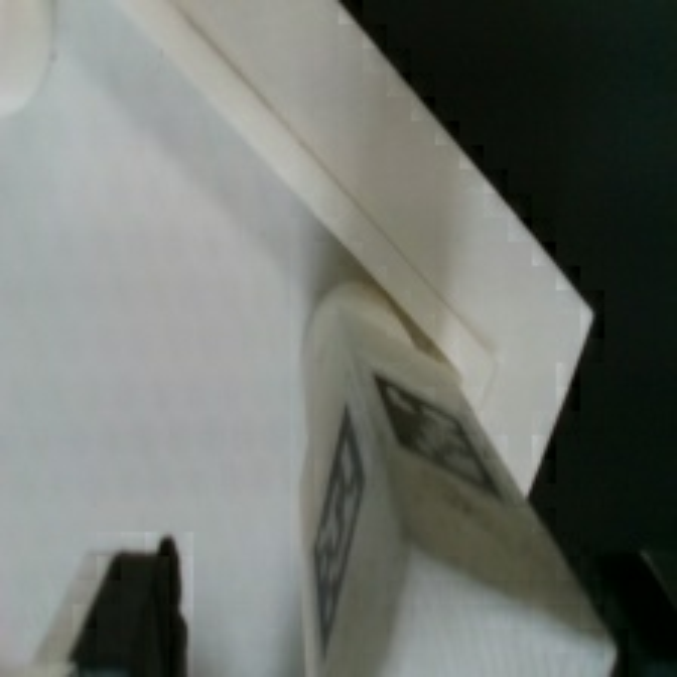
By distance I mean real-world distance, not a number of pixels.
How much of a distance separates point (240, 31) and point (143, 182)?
0.044 metres

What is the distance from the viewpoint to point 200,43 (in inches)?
4.33

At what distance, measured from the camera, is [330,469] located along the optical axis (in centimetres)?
9.2

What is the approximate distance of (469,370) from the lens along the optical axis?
0.128 metres

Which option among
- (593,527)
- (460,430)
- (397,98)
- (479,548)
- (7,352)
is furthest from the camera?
(593,527)

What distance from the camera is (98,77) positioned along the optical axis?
5.12 inches

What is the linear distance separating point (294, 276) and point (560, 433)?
3.75 inches

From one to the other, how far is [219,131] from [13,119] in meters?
0.054

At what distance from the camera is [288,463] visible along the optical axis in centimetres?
15.2

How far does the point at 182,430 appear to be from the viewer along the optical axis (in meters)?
0.146

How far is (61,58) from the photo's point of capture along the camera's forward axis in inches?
5.05

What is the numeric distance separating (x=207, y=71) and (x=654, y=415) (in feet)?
0.522

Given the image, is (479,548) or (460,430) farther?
(460,430)

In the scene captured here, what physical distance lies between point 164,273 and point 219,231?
0.056 ft

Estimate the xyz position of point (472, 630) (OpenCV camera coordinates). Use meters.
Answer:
(0.015, 0.020, 0.057)

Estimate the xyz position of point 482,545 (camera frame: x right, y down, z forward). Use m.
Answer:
(0.019, 0.016, 0.064)

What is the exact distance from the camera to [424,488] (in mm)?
69

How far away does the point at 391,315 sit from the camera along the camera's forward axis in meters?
0.128

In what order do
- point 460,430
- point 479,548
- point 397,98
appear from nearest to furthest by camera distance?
point 479,548, point 460,430, point 397,98

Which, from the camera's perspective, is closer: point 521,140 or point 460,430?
point 460,430

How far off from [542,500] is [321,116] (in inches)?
4.31

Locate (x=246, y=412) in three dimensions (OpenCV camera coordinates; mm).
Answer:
(-30, 14, 148)

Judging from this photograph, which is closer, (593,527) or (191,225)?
(191,225)
